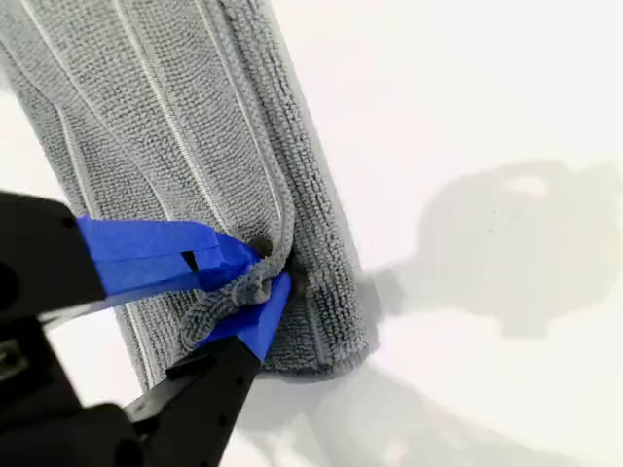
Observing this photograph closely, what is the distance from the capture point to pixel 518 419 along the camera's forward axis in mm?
154

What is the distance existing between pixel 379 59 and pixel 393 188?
0.124 ft

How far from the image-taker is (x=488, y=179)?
0.129 m

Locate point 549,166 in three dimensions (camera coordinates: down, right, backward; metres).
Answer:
(-0.018, 0.066, -0.124)

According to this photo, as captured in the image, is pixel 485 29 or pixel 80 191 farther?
pixel 80 191

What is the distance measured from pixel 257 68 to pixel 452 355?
114 mm

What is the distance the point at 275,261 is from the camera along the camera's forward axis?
13.8cm

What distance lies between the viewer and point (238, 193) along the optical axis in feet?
0.472

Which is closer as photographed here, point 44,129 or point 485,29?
point 485,29

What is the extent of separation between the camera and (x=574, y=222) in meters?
0.128

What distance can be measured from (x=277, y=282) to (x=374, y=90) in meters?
0.064

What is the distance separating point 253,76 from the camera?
0.135 metres

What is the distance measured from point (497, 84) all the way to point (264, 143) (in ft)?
0.228

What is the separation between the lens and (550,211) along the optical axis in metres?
0.128

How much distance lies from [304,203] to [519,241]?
6.7 centimetres

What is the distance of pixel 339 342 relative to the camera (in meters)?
0.152

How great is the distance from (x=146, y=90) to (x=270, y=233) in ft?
0.198

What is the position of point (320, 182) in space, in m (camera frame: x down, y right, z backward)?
(-0.016, 0.002, -0.140)

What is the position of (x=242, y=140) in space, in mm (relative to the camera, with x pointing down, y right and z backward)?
(-30, -23, -141)

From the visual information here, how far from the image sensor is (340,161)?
0.457 ft
